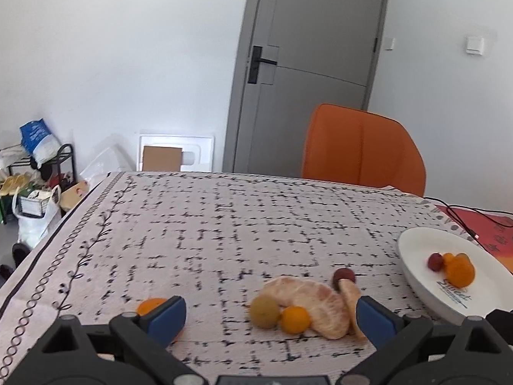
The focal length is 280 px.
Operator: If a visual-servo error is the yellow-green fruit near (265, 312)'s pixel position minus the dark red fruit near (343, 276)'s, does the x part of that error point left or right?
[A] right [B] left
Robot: B
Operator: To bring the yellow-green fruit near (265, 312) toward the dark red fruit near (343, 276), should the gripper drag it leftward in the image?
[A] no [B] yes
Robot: A
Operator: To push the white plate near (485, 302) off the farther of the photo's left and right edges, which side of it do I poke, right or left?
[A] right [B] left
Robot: A
